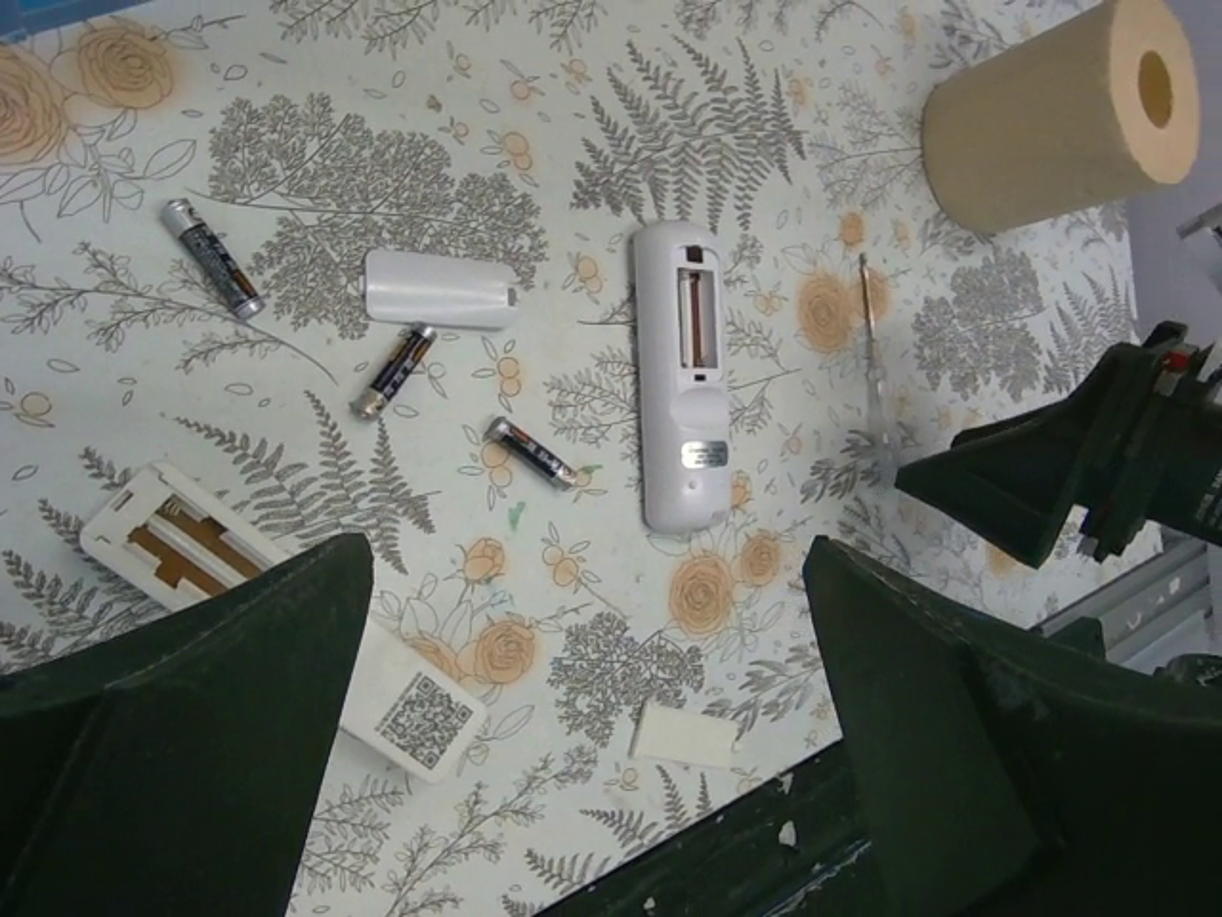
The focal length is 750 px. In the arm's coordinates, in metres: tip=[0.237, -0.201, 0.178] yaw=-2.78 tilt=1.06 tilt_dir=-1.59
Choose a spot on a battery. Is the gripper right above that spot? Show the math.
Battery: pixel (180, 218)
Going straight down, the gripper lands at: (362, 535)
Error right in the image ≈ -0.066 m
Error up in the image ≈ 0.105 m
Image right, in the arm's axes = (cos(yaw), sin(yaw)) = (cos(-2.78), sin(-2.78)) = (-0.935, -0.354)
Image up, in the arm's axes = (-sin(yaw), cos(yaw)) = (0.354, -0.935)
Move = error right * image right + error up * image up = -0.066 * (-0.935, -0.354) + 0.105 * (0.354, -0.935) = (0.099, -0.075) m
Goal = tip + move = (0.237, -0.201) + (0.099, -0.075) = (0.336, -0.276) m
Distance to move = sqrt(0.099^2 + (-0.075)^2) = 0.124 m
Lined up (within 0.02 m)? 0.124 >= 0.02, so no
